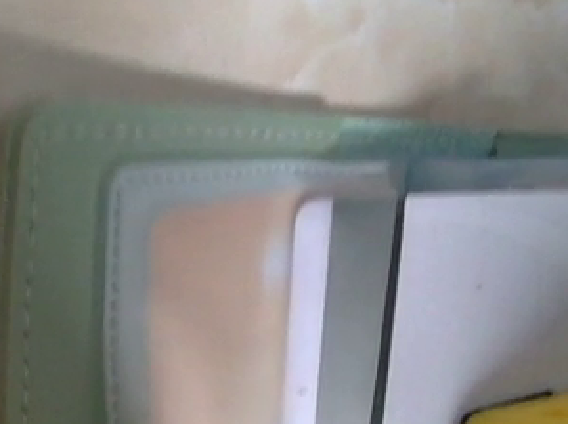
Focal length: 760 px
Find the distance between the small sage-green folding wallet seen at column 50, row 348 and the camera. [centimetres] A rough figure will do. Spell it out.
Eight centimetres.

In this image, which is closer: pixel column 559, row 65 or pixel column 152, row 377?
Pixel column 152, row 377.

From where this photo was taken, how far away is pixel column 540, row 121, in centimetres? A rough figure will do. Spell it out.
Seventeen centimetres.

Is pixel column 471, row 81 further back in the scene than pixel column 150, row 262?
Yep.

